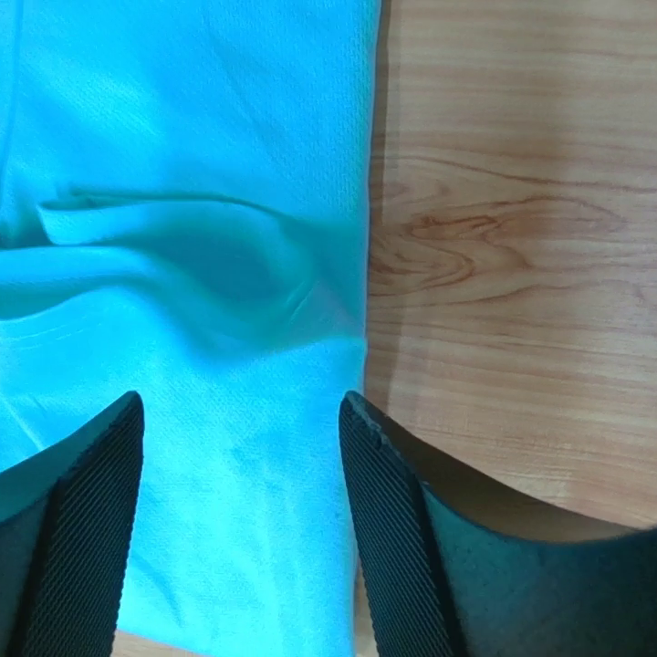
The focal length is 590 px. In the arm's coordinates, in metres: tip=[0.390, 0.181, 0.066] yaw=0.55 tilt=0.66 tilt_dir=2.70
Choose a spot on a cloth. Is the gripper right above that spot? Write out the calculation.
Cloth: at (102, 149)
Spot straight below the gripper: (290, 347)
Offset right in the image ~ -0.068 m
Offset up in the image ~ 0.057 m
Image right, in the arm's axes = (cos(yaw), sin(yaw)) = (cos(0.55), sin(0.55)) = (0.853, 0.523)
Image up, in the arm's axes = (-sin(yaw), cos(yaw)) = (-0.523, 0.853)
Move = offset right * image right + offset up * image up = -0.068 * (0.853, 0.523) + 0.057 * (-0.523, 0.853) = (-0.088, 0.013) m
Goal = tip + move = (0.390, 0.181) + (-0.088, 0.013) = (0.302, 0.194) m
Length of the move = sqrt((-0.088)**2 + 0.013**2) = 0.089 m
Lined up (within 0.02 m)? 0.089 >= 0.02, so no
